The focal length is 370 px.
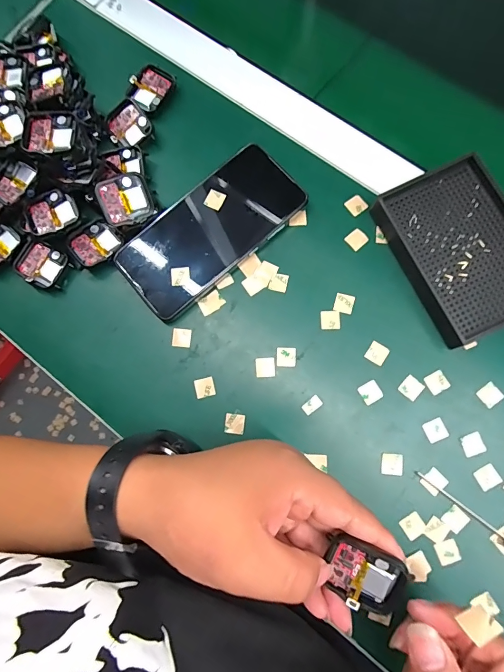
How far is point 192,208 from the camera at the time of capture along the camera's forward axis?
12.55 inches

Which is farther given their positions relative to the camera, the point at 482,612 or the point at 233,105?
the point at 233,105

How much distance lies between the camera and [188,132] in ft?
1.16

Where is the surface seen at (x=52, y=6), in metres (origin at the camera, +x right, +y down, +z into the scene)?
(-0.200, -0.329, 0.373)

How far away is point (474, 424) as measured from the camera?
0.29m

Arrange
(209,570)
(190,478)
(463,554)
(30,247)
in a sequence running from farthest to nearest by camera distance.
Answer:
(30,247) > (463,554) > (190,478) > (209,570)

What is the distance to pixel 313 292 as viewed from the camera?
1.036ft

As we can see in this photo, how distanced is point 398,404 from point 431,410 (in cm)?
2.6

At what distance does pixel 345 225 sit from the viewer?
32.5cm

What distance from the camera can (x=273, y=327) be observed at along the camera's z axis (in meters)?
0.31

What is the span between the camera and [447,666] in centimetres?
18.0

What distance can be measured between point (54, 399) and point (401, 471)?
1018mm

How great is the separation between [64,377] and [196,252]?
0.516ft

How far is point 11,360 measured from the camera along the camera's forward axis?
95.2 cm

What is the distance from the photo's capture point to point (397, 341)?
0.997ft

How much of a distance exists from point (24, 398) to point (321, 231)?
3.450ft

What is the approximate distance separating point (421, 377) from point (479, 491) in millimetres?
93

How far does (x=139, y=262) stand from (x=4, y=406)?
0.98 meters

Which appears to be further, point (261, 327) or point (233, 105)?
point (233, 105)

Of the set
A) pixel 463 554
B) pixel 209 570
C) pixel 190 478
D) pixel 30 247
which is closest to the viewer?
pixel 209 570

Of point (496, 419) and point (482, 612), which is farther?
point (496, 419)

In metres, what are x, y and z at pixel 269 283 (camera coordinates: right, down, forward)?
(0.015, -0.045, 0.319)

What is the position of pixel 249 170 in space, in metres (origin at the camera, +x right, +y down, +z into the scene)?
(-0.002, -0.144, 0.326)
